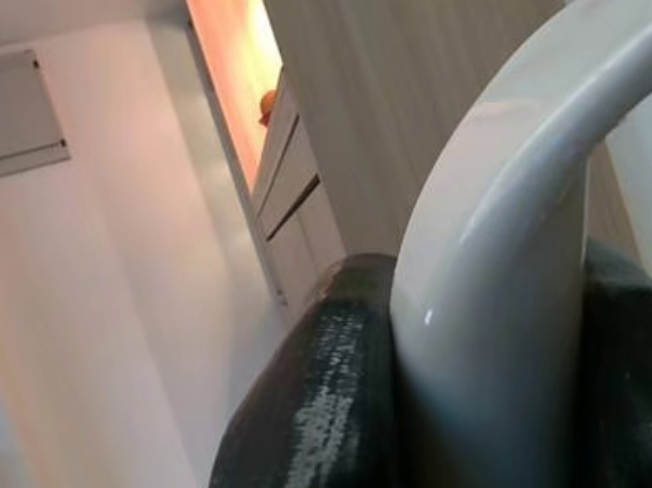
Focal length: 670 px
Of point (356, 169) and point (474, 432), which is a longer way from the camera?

My answer is point (356, 169).

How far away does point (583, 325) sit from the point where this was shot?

It's about 6.5 cm away.

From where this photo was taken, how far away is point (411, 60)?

Estimated at 97.9 cm.

